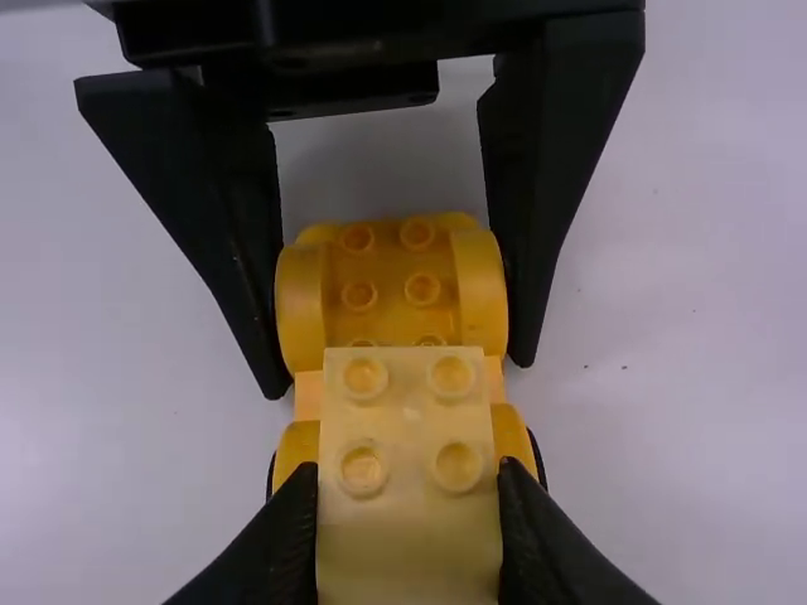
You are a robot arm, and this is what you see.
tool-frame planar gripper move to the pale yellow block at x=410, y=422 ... 0.000 m right, then 0.013 m up
